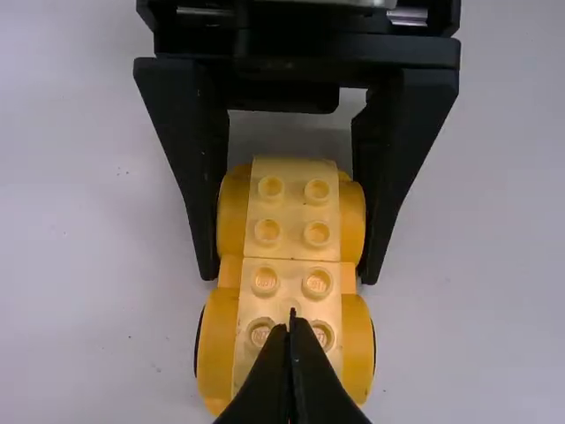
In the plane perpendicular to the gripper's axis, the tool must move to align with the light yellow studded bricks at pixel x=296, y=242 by 0.2 centimetres right and 1.4 centimetres up.
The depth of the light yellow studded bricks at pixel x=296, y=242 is 11.4 centimetres.
